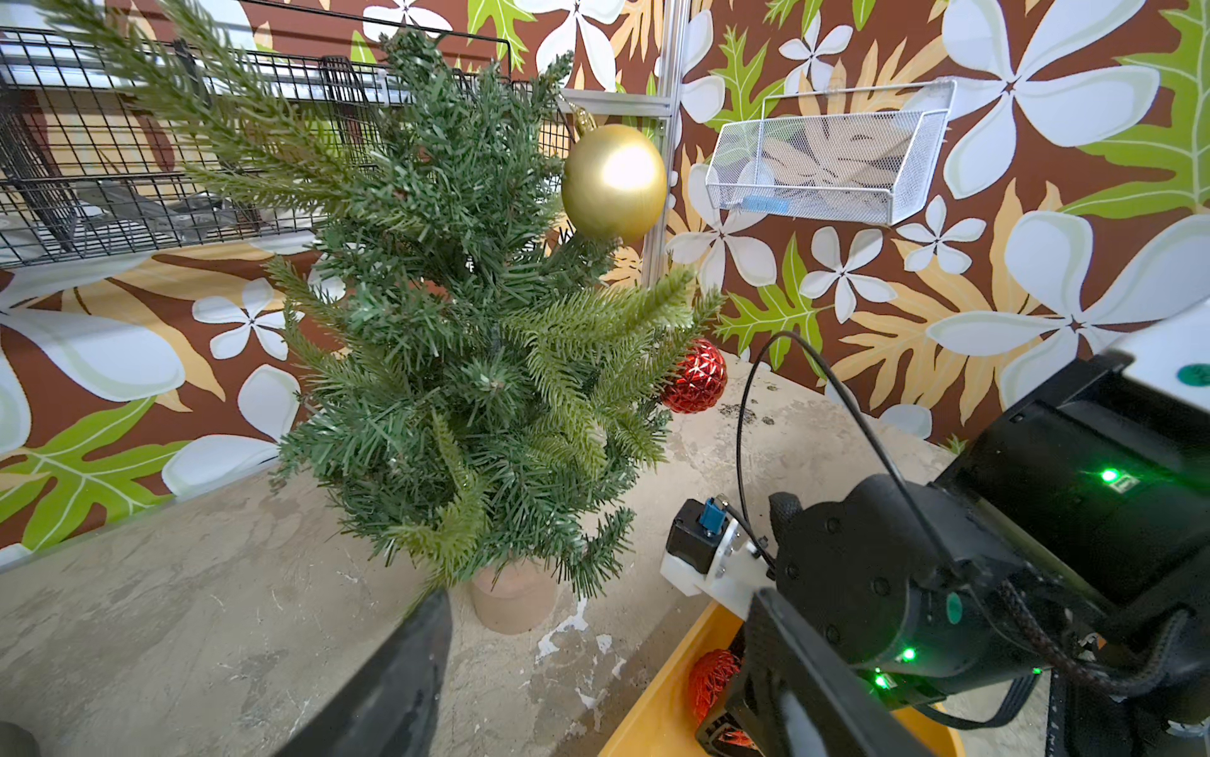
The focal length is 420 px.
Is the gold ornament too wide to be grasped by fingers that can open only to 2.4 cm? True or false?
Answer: True.
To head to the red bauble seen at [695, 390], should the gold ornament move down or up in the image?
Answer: Down.
